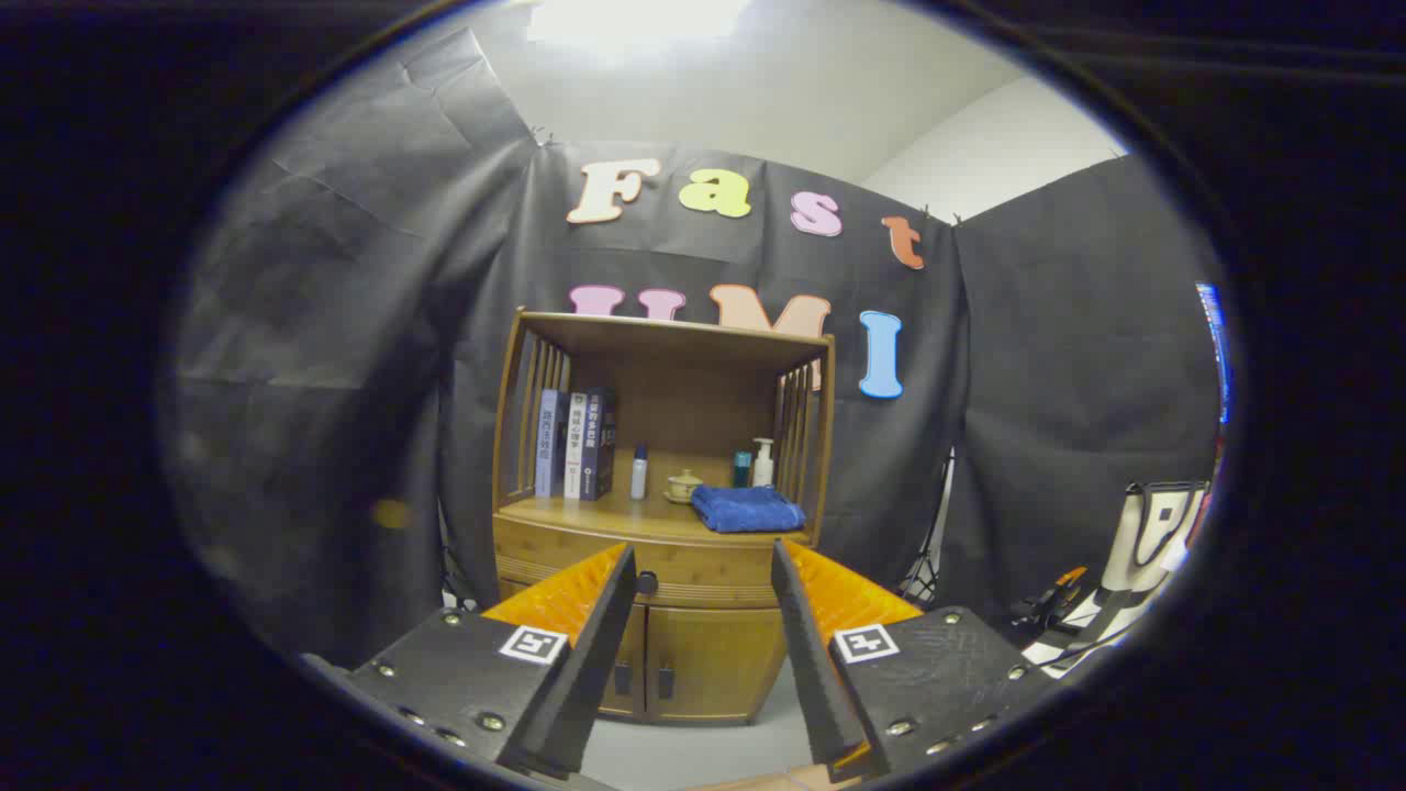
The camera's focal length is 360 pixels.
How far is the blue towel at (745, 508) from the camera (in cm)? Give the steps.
Actual size ≈ 19.2 cm
Edge pixels: (695, 508), (801, 510)
Size in pixels = √((801 − 695)² + (510 − 508)²) = 106 px
Depth = focal length × actual size / size in pixels = 360 × 19.2 / 106 = 65.2 cm
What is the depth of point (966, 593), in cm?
92.6
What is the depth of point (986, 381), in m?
1.01
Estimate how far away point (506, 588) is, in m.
0.49
